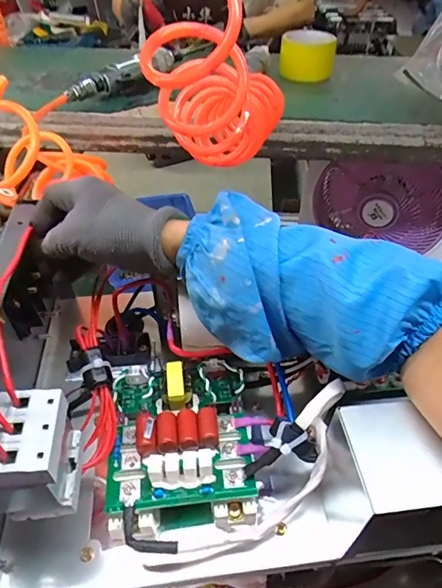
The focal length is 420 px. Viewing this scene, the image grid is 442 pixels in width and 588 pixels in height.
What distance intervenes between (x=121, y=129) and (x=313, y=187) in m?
0.429

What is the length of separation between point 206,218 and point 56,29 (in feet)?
8.166

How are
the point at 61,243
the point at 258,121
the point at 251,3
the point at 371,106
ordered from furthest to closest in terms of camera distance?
the point at 251,3
the point at 371,106
the point at 258,121
the point at 61,243

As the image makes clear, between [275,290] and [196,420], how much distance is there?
0.126 m

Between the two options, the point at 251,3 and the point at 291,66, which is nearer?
the point at 291,66

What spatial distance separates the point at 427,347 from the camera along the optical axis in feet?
0.928

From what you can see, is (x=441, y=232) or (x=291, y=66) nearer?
(x=291, y=66)

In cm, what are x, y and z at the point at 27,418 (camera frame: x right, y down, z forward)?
(-11.9, 7.7, 26.1)

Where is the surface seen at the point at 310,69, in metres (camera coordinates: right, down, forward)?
(0.155, -0.389, 0.733)

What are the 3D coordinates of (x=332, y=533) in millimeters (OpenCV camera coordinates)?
(139, 297, 525)

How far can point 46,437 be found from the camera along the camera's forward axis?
0.835ft

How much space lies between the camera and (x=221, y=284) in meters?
0.306

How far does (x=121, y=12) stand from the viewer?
47.47 inches

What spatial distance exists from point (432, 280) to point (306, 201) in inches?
26.65

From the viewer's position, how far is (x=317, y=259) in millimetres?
296

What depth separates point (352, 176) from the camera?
0.881 metres

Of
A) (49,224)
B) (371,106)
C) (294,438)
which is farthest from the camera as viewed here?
(371,106)

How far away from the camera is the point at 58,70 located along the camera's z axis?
73.1cm

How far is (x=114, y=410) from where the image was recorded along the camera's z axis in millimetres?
346

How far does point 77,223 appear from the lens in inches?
13.16

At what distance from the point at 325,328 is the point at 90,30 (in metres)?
2.530

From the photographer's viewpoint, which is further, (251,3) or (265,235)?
(251,3)

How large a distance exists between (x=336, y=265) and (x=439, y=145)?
44.9cm
